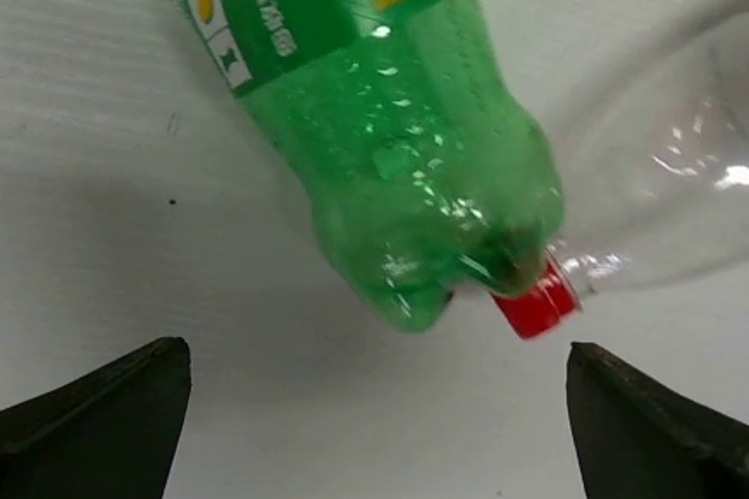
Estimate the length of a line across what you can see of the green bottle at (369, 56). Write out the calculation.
Physical size ≈ 5.4 cm
Opposite edges: (251, 114), (477, 5)
Apparent size = sqrt((477 - 251)^2 + (114 - 5)^2) = 251 px
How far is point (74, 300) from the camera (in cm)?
20.5
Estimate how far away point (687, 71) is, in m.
0.187
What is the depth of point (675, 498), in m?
0.088
